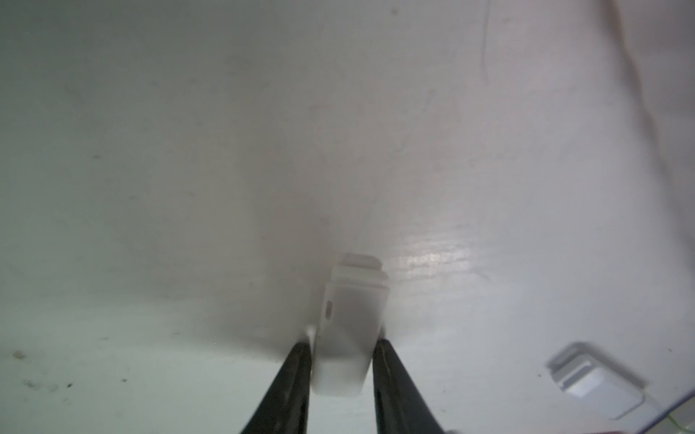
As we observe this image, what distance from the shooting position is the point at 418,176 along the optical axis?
63 millimetres

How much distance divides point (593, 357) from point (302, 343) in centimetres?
11.4

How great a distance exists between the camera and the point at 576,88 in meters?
0.06

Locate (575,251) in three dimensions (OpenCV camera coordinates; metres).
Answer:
(0.070, 0.011, 0.074)

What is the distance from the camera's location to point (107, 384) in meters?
0.09

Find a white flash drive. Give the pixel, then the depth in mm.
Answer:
[352, 326], 80 mm

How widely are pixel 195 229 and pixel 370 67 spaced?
0.06 m

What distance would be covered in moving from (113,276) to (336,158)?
0.07 metres

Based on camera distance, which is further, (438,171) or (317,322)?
(317,322)

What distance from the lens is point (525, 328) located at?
8.8 cm

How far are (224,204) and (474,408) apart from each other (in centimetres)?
13.0

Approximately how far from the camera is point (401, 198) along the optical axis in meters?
0.07

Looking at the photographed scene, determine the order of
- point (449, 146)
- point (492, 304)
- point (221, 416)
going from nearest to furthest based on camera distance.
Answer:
point (449, 146)
point (492, 304)
point (221, 416)

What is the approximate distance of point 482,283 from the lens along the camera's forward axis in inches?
3.11

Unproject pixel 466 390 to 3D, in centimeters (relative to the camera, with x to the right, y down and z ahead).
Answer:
(5.1, 6.9, 10.2)

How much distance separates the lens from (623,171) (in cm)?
6.3

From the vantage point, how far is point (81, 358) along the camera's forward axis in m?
0.09

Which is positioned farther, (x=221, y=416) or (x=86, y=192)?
(x=221, y=416)
